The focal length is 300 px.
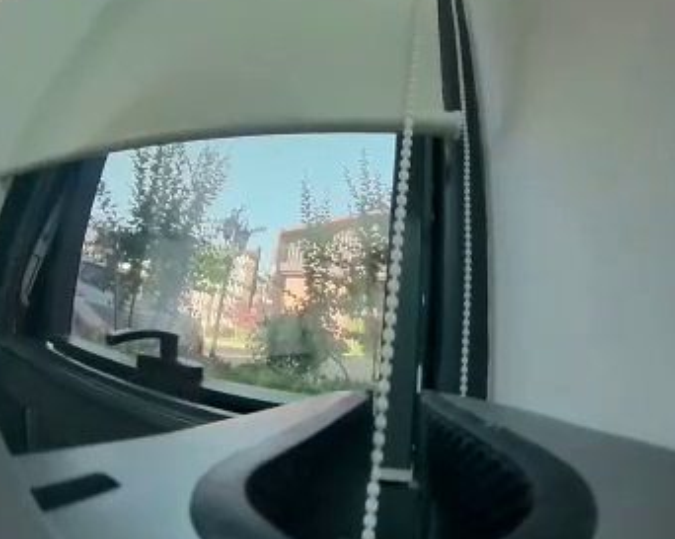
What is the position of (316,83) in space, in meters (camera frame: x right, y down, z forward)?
(-0.021, -0.148, 0.218)

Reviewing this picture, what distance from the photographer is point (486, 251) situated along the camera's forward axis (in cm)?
20.9

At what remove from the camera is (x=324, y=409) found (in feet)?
0.274

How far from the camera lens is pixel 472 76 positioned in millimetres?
248

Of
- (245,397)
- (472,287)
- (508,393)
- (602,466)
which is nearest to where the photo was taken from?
(602,466)

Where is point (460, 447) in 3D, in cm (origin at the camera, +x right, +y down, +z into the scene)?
(3.4, 5.3, 7.6)

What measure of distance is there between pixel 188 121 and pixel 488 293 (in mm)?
284

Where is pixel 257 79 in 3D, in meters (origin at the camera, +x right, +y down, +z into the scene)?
(-0.074, -0.160, 0.231)

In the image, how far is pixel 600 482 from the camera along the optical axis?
38 millimetres

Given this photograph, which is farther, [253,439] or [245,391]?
[245,391]

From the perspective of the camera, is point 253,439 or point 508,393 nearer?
point 253,439

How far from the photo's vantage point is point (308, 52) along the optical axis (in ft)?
0.756

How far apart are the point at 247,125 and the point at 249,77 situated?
0.055 m

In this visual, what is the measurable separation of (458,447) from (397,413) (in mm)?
168

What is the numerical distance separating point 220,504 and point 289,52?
0.993 ft

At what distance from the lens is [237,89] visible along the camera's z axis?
9.13 inches

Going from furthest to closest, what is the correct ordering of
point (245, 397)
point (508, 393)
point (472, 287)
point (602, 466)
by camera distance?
1. point (245, 397)
2. point (472, 287)
3. point (508, 393)
4. point (602, 466)

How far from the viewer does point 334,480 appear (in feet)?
0.266

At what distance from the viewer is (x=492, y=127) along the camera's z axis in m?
0.208

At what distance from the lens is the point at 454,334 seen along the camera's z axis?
0.663 ft

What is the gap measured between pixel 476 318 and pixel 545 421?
0.142 m

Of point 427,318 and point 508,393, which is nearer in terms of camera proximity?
point 508,393
